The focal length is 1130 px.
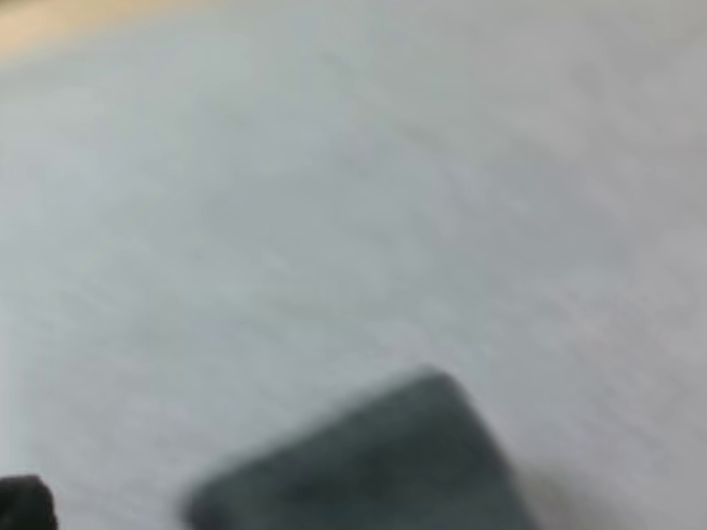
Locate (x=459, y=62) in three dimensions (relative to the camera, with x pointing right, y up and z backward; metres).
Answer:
(0.051, 0.097, -0.545)

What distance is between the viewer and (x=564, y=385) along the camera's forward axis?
0.464 m

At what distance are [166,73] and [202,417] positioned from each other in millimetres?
192

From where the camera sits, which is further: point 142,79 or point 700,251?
point 142,79

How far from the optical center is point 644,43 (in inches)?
20.52

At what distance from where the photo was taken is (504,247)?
498 mm

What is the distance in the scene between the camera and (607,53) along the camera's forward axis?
524 millimetres

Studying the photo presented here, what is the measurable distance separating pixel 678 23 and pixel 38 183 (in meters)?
0.322

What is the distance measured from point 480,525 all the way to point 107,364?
0.195 metres

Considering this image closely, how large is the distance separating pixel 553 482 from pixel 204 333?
172mm

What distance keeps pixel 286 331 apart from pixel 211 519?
3.72 inches

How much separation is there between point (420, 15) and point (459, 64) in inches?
1.45

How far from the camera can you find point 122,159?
575mm

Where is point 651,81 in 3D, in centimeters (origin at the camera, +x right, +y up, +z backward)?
(13.3, 8.2, -51.2)

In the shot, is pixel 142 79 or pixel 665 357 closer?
pixel 665 357

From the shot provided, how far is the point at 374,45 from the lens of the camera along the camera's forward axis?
562mm

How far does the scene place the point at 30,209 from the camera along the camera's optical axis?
22.71 inches

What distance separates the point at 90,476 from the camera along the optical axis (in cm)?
50.3

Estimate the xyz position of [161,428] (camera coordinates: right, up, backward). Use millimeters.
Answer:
(-86, -73, -505)

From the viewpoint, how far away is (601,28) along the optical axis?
0.531 meters
